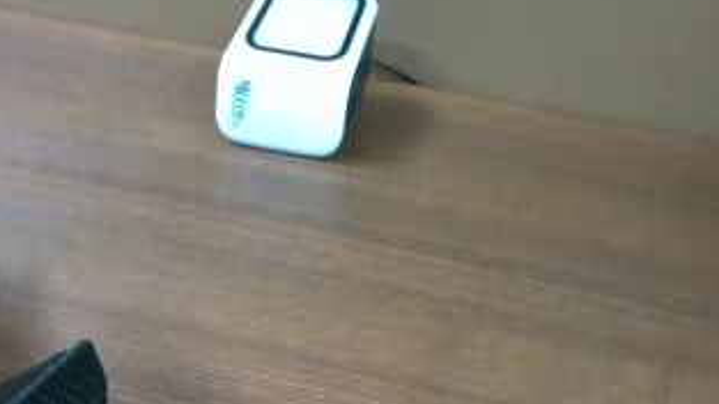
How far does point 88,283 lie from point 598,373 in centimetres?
25.7

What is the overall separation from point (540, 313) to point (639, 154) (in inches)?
8.81

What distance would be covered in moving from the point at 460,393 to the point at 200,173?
0.234m

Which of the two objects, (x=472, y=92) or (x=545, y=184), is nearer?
(x=545, y=184)

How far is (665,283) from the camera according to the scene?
1.399ft

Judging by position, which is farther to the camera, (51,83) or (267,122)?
(51,83)

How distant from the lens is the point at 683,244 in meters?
0.463

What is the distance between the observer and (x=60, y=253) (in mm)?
420

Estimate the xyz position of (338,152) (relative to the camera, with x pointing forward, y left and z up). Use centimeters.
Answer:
(53.2, 1.3, 3.6)

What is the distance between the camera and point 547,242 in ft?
1.497

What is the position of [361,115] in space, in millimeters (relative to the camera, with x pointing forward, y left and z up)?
(585, -3, 68)

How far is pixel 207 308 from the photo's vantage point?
0.389 meters

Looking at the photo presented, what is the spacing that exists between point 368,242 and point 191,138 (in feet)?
0.535

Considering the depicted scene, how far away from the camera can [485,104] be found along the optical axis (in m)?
0.619

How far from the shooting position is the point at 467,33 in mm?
608

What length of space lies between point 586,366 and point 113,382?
0.217m

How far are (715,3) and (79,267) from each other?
18.79 inches

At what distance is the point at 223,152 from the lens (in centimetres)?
52.1

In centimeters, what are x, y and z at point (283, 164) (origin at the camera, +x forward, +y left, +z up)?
(51.5, 4.9, 2.7)

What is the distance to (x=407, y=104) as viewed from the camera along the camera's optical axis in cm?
60.8

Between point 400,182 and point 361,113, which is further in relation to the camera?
point 361,113

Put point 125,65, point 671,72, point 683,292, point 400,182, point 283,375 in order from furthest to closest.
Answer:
point 125,65, point 671,72, point 400,182, point 683,292, point 283,375

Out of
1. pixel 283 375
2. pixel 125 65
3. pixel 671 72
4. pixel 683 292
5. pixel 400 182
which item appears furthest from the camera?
pixel 125 65
